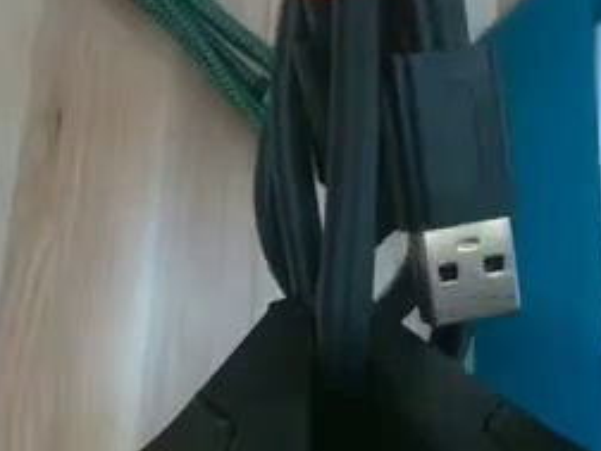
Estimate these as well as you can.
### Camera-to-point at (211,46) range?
24.6 centimeters from the camera.

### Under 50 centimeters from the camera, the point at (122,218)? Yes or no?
yes

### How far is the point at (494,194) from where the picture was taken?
Depth: 9.9 centimeters.

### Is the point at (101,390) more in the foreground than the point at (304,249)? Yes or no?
no

